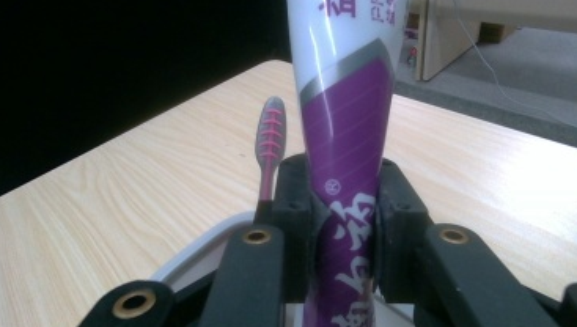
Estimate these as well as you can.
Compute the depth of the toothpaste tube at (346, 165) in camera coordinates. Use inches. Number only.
3.2
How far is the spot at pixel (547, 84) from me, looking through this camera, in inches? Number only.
60.1
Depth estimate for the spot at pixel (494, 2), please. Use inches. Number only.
52.0
